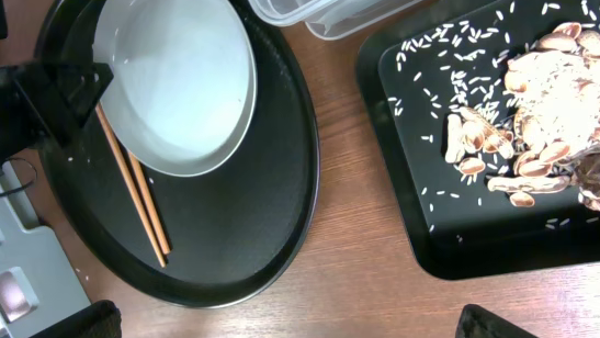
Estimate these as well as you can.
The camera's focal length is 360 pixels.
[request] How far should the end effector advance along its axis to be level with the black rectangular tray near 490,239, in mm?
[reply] 167 millimeters
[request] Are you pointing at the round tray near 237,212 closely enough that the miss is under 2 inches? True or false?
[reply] False
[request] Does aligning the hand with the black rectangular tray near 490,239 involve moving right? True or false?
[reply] True
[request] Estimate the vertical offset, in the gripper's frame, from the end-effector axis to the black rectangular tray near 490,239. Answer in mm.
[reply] Down 79 millimeters
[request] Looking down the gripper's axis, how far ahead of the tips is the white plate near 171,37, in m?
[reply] 0.295 meters
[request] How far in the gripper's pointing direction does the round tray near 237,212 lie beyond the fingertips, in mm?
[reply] 253 millimeters
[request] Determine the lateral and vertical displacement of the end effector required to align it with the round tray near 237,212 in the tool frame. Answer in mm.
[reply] Left 52 millimeters, down 101 millimeters
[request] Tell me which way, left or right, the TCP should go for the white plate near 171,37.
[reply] Left
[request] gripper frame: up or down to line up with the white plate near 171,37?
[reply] Up
